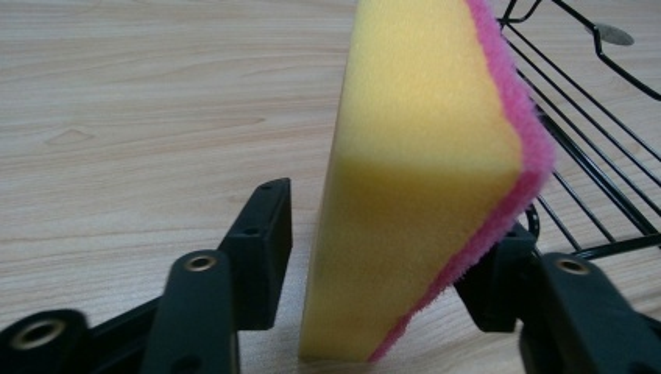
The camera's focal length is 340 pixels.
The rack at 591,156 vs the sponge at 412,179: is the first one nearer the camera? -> No
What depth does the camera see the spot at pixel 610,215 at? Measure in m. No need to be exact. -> Around 0.19 meters
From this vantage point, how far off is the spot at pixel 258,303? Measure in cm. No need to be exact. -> Around 8 centimeters
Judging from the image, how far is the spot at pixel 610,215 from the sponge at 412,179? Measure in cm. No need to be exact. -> Around 20 centimeters
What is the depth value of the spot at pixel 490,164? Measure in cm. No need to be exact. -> Around 5 centimeters
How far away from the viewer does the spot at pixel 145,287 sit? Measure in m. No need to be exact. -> Around 0.14 meters
